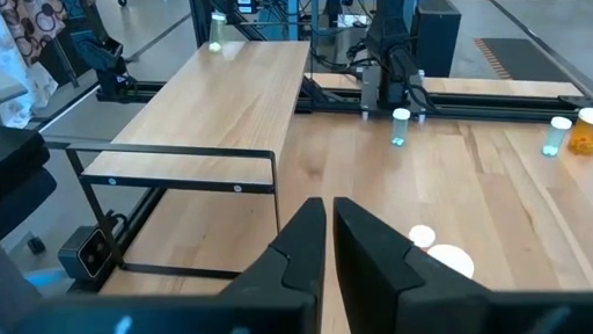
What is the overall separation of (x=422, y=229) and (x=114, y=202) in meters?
0.439

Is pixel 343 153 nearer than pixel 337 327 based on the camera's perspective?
No

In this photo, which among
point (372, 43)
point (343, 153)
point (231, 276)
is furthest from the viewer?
point (372, 43)

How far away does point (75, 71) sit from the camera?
2931mm

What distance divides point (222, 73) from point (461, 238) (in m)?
0.412

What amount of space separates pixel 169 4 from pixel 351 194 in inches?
184.88

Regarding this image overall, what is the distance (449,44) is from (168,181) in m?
2.479

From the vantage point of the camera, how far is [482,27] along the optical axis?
3848 mm

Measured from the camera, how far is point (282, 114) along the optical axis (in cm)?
46.7

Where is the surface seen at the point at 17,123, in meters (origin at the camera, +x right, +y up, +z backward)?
(-1.868, 0.291, -2.469)

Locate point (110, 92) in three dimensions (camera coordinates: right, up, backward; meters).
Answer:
(-0.411, 0.165, -0.816)

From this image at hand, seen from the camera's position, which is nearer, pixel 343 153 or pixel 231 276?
pixel 231 276

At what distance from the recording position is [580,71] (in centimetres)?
295.3

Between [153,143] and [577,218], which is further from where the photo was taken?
[577,218]

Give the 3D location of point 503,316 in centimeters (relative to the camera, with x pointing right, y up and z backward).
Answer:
(2.0, -1.4, -3.6)

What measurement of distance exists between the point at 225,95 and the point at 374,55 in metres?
0.332

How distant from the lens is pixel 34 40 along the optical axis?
2.533 meters

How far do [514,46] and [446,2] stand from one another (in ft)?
4.339

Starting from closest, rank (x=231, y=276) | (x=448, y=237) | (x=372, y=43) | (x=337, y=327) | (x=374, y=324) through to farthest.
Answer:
(x=374, y=324)
(x=337, y=327)
(x=231, y=276)
(x=448, y=237)
(x=372, y=43)

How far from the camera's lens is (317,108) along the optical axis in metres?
0.760

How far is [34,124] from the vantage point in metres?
2.464

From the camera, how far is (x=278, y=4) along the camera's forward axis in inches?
78.16

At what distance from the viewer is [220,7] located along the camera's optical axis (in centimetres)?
66.4
